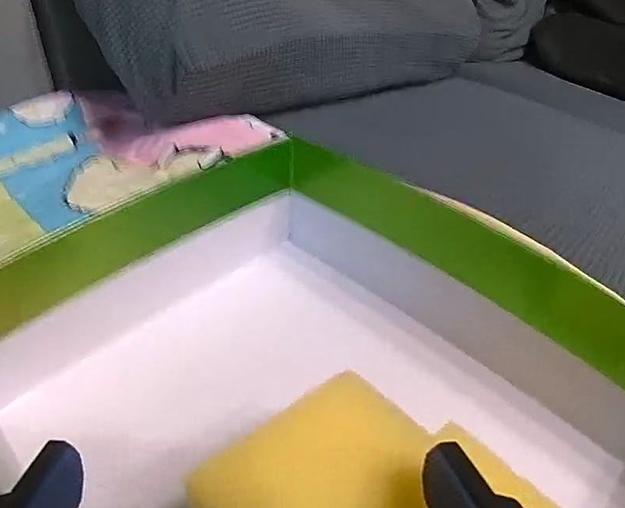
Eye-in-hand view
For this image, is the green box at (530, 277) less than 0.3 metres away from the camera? Yes.
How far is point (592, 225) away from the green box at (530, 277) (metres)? 0.259 metres.
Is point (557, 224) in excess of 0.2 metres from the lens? Yes.
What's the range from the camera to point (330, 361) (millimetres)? 221 millimetres.
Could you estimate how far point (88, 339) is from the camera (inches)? 8.1 inches.
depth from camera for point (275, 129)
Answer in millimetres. 459 millimetres.
